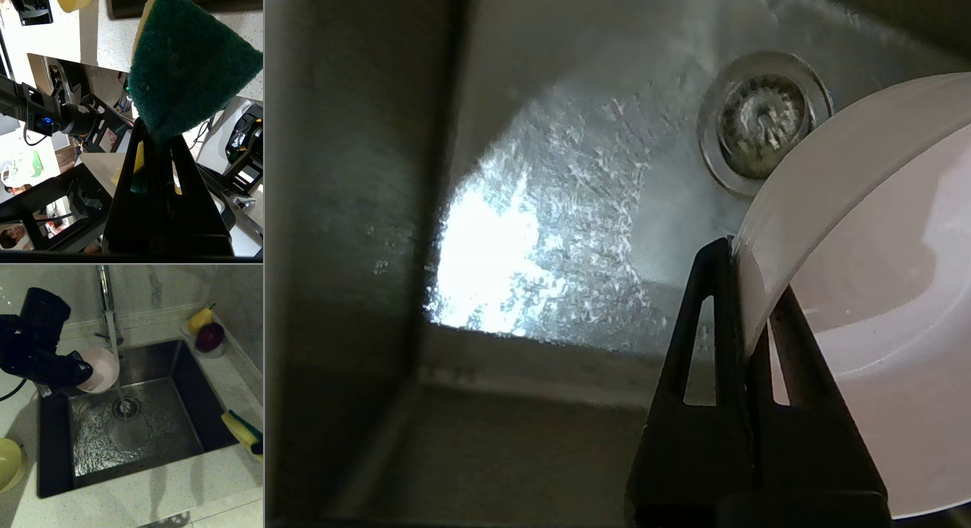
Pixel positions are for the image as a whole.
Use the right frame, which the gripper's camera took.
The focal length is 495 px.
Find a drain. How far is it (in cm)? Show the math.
Location: (765, 121)
Edges: (707, 165), (804, 63)
Span in pixels = sqrt((804 - 707)^2 + (165 - 63)^2) = 141 px
Actual span ≈ 11.8 cm
Distance = focal length * actual span / span in pixels = 495 * 11.8 / 141 = 41.4 cm
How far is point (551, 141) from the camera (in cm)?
38.5
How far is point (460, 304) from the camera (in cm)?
40.5
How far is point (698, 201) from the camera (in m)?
0.426
